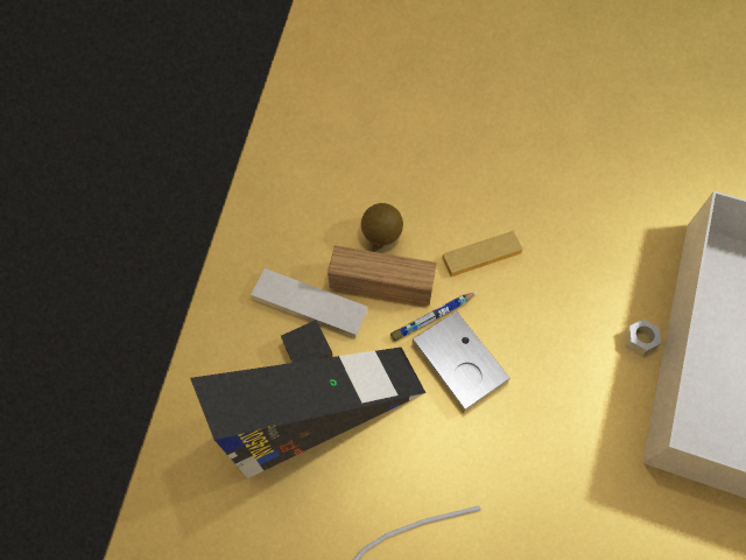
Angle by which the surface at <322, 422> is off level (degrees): 90
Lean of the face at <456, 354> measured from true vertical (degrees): 90
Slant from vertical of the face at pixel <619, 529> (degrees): 90
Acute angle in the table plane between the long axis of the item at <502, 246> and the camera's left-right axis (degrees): 20
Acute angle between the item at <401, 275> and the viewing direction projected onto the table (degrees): 78
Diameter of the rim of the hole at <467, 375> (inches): 1
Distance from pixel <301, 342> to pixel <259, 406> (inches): 5
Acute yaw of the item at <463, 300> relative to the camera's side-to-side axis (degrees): 30
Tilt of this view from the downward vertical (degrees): 26
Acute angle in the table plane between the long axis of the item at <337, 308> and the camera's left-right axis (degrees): 22
